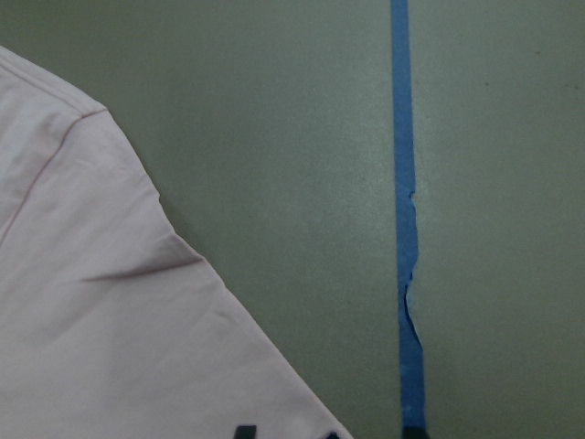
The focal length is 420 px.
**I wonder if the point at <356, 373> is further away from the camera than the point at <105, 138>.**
no

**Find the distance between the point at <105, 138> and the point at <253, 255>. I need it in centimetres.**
around 10.4 centimeters

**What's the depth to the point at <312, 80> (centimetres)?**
around 23.6 centimeters

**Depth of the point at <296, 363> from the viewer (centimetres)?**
around 18.2 centimeters

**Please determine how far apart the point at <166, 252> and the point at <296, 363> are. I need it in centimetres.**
around 8.0 centimeters

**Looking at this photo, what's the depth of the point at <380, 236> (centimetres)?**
around 20.2 centimeters

